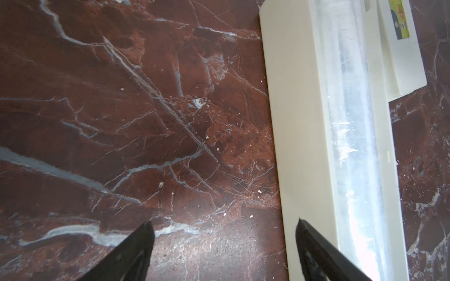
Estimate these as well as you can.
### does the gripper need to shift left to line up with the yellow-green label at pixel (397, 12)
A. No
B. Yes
A.

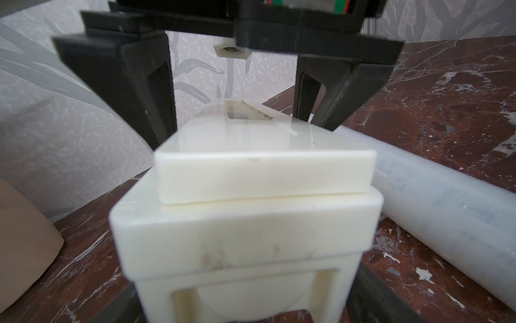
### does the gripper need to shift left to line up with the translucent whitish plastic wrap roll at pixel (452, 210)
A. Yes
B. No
B.

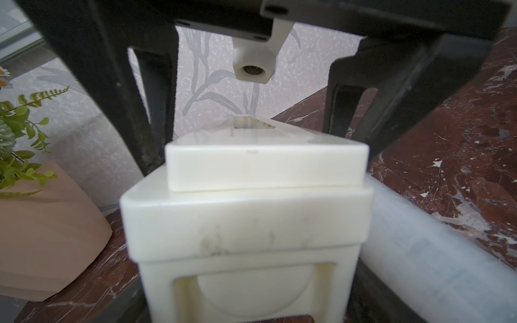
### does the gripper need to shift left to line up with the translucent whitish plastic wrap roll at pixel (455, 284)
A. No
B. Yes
A.

